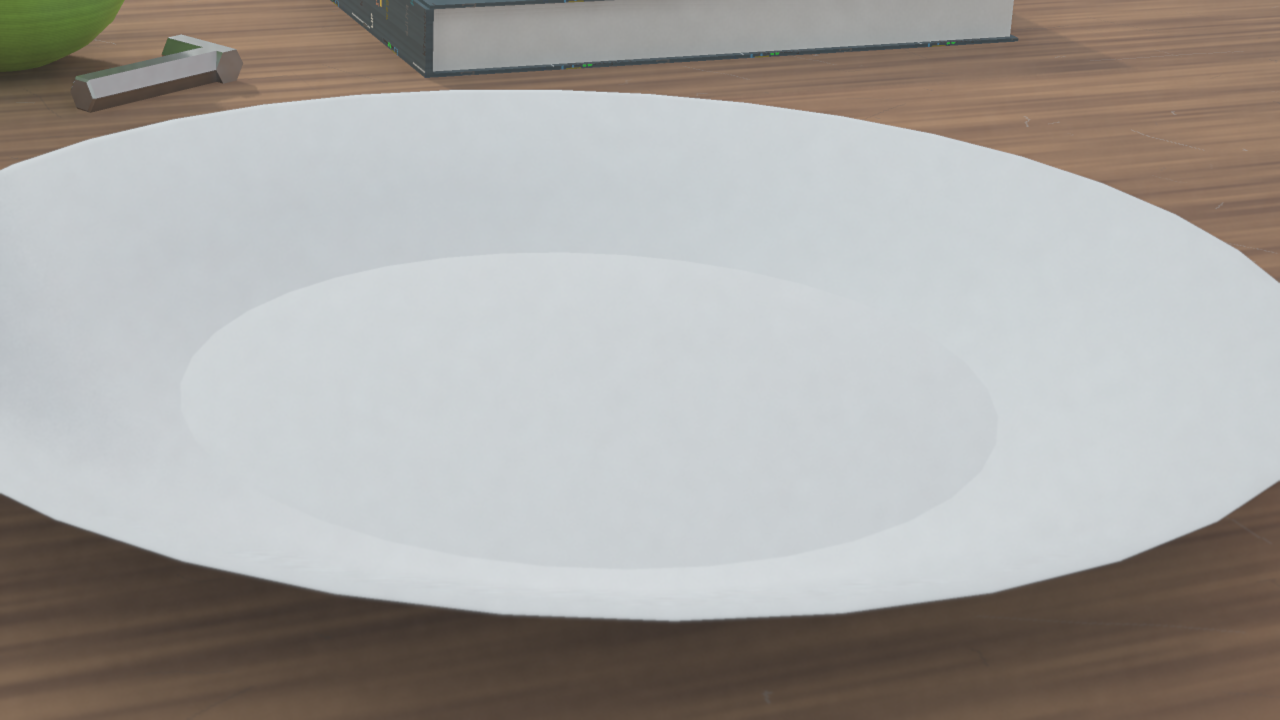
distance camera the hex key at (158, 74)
56.0 cm
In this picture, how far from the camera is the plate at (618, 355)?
41.3 cm
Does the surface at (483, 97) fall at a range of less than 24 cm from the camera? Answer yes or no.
no
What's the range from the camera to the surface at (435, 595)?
28.7 cm
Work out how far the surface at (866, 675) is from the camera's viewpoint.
32.0 cm
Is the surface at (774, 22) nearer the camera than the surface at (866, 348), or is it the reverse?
the surface at (866, 348)
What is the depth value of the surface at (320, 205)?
45.9 cm
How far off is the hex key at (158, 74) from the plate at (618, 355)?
19.4 cm
